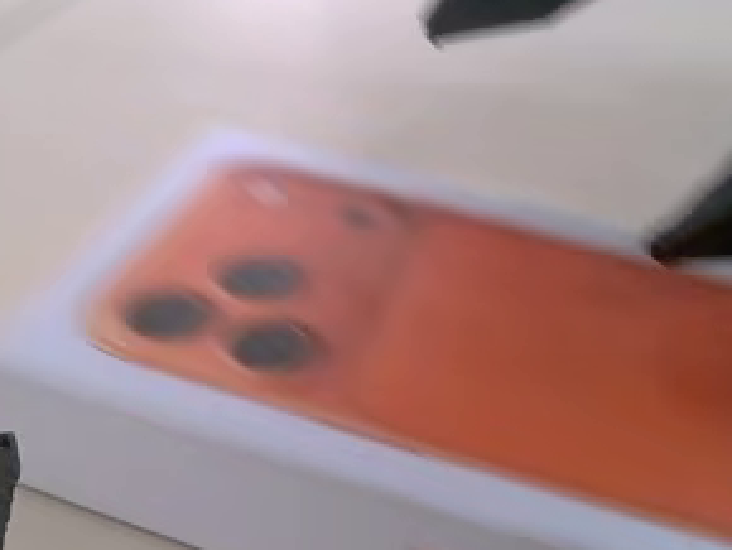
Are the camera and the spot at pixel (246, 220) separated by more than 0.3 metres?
No.

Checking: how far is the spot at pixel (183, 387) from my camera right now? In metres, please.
0.155 metres.

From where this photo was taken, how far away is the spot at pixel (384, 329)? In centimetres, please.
17.3 centimetres.

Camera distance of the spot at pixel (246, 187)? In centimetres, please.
21.0 centimetres.

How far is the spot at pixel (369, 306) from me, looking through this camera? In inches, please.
7.0 inches.

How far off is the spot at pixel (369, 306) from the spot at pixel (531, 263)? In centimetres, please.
3.7 centimetres.

